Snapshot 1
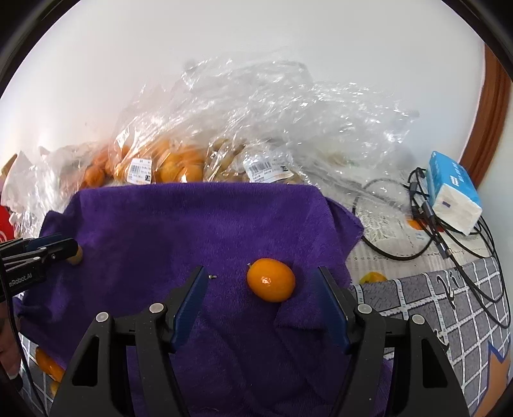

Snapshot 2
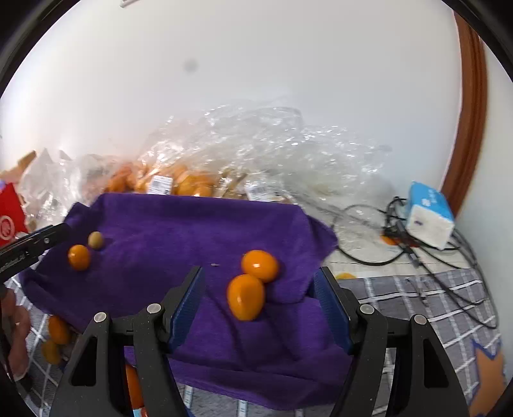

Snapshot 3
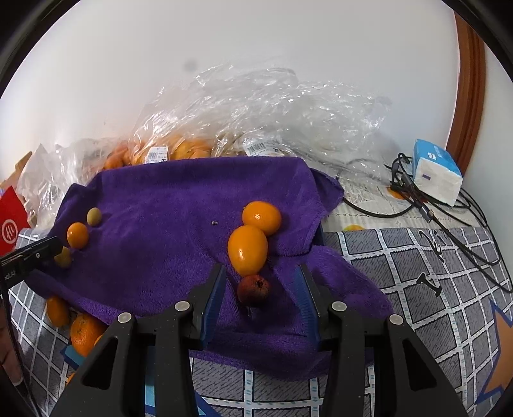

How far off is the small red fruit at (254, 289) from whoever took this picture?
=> Approximately 0.13m.
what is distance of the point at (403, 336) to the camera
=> Approximately 0.05m.
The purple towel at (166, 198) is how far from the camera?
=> Approximately 0.23m.
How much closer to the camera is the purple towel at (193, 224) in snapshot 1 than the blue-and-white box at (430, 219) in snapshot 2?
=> 0.04m.
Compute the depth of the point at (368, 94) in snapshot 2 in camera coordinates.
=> Approximately 0.28m.
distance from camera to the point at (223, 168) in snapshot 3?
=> Approximately 0.24m.
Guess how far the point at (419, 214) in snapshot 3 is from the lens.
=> Approximately 0.20m.
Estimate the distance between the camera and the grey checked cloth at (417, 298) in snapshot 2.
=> Approximately 0.16m.
